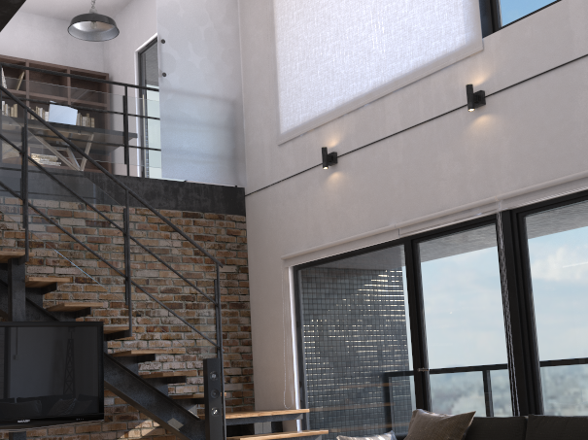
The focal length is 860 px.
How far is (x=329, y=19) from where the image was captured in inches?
302

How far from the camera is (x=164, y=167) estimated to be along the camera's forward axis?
8161 mm

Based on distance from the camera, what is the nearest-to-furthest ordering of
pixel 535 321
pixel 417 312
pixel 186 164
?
pixel 535 321 < pixel 417 312 < pixel 186 164

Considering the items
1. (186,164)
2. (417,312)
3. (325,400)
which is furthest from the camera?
(186,164)

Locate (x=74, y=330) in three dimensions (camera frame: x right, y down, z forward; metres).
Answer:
(-1.64, 0.83, 6.43)

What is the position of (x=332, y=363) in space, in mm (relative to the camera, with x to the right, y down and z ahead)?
(338, 1249, 7431)

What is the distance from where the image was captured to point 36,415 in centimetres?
617

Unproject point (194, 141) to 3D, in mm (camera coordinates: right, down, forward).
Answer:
(-958, -759, 8404)

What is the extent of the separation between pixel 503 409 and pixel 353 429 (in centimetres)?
167

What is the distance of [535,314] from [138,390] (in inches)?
132

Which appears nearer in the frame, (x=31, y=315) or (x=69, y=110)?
(x=31, y=315)

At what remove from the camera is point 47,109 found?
306 inches

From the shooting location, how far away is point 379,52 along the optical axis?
7.07 m

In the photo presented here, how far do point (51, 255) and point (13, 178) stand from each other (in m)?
1.22

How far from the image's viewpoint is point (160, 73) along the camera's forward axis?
27.3 feet

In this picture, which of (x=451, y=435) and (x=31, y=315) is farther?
(x=31, y=315)

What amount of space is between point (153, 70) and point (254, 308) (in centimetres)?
388

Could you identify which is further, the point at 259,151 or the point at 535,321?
the point at 259,151

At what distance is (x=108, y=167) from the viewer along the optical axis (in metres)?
11.4

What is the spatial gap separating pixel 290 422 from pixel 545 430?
3.35 metres

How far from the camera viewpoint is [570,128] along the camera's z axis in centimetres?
546

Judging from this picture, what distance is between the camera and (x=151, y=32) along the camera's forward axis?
424 inches

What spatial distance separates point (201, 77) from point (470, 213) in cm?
357
